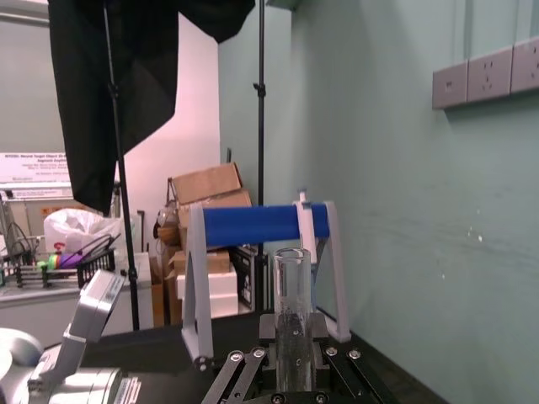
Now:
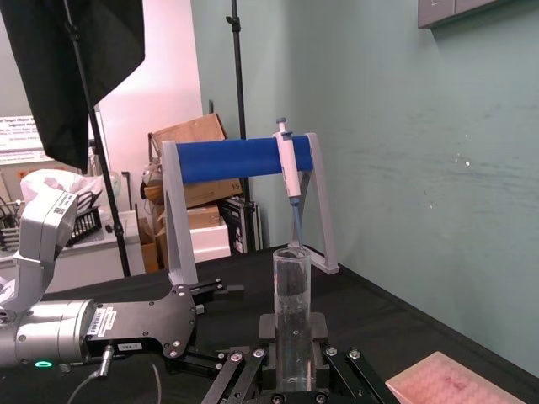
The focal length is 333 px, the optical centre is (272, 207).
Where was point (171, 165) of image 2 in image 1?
[197, 229]
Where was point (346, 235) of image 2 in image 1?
[356, 295]
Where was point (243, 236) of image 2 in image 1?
[252, 284]
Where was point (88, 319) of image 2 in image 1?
[114, 390]
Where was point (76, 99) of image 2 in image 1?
[107, 149]
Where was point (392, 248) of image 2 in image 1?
[403, 314]
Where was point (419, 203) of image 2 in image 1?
[432, 271]
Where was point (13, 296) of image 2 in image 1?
[53, 367]
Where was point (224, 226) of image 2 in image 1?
[233, 273]
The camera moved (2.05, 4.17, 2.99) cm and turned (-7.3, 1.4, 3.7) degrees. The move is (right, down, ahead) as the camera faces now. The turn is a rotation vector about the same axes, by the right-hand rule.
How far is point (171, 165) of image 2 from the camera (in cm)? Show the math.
Same point in image 1: (197, 229)
Lens distortion: small
Corrected for the turn = (197, 229) rotated by (7.3, -1.4, -3.7) degrees = (189, 192)
Parallax in y = 192 − 165 = 27 px
Pixels from centre = 192 − 207 = -15 px
Depth = (focal length × move down − pixels from centre × move ahead) / parallax = (333 × 4.17 − (-15) × 2.99) / 27 = (1388.61 − (-44.85)) / 27 = 1433.46 / 27 = 53.1 cm
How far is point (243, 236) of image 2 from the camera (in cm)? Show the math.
Same point in image 1: (252, 284)
Lens distortion: small
Corrected for the turn = (252, 284) rotated by (7.3, -1.4, -3.7) degrees = (248, 242)
Parallax in y = 242 − 236 = 6 px, too small to triangulate
Depth ≈ 172.9 cm
